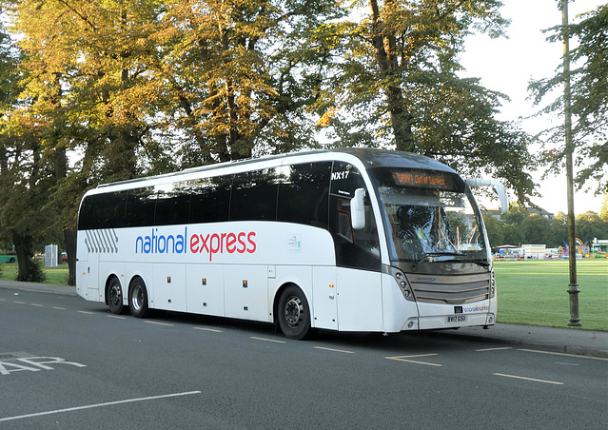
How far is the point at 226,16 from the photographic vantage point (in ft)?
77.8

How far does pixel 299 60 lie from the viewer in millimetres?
23879

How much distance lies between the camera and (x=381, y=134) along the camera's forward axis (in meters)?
20.1

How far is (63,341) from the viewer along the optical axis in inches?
511

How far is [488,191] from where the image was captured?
65.3ft

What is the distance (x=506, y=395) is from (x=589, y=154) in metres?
7.30

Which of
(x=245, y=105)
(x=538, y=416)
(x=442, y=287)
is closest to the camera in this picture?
(x=538, y=416)

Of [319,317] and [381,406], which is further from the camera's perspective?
[319,317]

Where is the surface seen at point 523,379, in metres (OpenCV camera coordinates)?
(2.89, 2.16, 8.94)

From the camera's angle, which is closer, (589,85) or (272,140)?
(589,85)

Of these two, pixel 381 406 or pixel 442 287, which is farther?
pixel 442 287

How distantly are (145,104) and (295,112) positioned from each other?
583 cm

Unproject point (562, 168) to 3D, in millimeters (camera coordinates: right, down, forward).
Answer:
(5407, -964, 14184)

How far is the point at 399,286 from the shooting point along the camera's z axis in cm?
1154

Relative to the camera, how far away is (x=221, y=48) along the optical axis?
82.4 ft

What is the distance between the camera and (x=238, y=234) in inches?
606

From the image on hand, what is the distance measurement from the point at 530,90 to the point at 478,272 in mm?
4235

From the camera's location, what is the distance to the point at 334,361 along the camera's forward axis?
10.5 metres

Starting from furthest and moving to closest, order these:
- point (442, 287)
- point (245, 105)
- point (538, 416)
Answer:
point (245, 105) → point (442, 287) → point (538, 416)

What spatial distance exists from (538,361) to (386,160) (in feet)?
14.5

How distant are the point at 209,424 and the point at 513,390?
3.80m

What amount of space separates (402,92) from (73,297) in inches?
671

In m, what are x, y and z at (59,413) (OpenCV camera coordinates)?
(-2.50, 2.03, 6.94)
